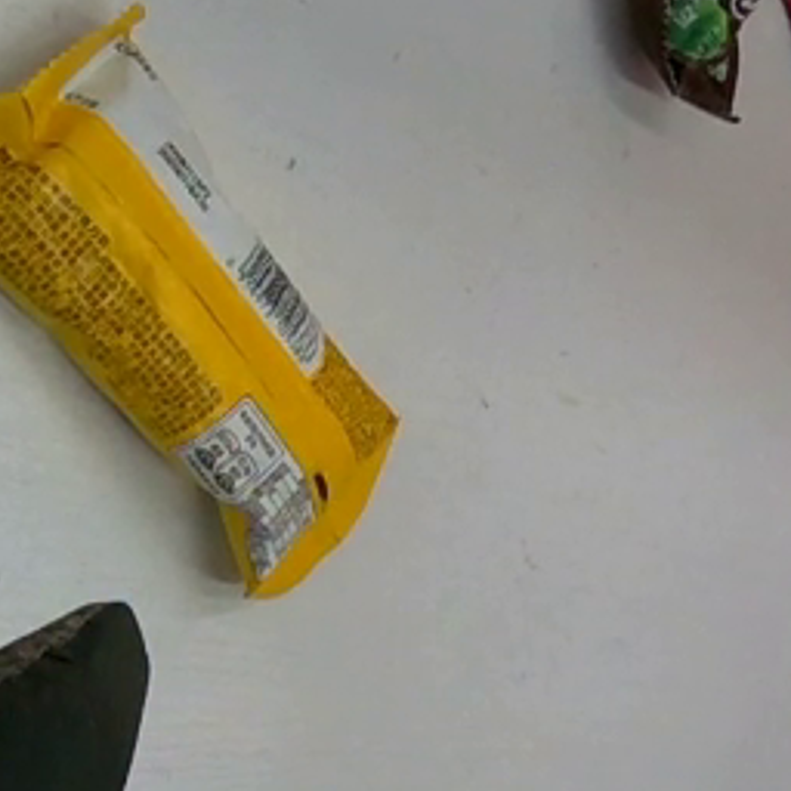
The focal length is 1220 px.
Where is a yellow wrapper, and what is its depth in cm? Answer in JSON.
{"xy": [72, 186], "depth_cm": 24.5}
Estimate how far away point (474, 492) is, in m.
0.367
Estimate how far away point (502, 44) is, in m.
0.351
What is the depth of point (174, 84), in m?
0.279
